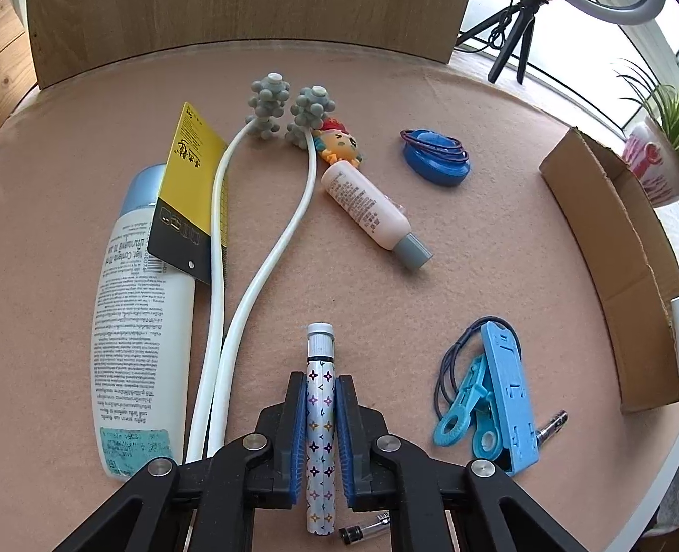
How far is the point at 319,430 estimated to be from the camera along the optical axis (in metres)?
0.101

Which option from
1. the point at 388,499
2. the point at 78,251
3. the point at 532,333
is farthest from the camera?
the point at 532,333

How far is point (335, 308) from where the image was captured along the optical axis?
14.4cm

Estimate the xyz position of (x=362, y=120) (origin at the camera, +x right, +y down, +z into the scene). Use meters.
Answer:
(0.019, -0.120, 0.217)

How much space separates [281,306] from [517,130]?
0.334 m

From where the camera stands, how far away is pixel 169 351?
98 millimetres

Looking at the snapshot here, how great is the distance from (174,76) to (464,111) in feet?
0.935

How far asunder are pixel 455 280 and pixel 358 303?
6.1 centimetres

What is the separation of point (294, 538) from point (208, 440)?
0.057m

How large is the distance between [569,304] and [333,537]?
0.217 meters

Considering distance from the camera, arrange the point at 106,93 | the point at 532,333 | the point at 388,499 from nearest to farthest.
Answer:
1. the point at 388,499
2. the point at 532,333
3. the point at 106,93

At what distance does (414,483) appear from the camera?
0.195 ft

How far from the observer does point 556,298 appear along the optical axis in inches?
7.25

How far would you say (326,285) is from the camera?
0.486ft

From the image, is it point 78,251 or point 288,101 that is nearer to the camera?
point 78,251

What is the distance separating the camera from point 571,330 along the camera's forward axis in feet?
0.576

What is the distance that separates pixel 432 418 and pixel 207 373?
0.337 feet

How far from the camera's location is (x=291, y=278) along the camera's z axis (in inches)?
5.75

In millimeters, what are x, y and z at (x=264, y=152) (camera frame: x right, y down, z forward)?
(-46, -79, 181)

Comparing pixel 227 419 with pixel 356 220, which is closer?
pixel 227 419

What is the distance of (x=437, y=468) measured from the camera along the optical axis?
6.9cm

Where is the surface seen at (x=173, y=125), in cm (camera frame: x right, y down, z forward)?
(-11.6, -11.1, 18.0)

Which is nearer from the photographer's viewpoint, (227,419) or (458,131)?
(227,419)
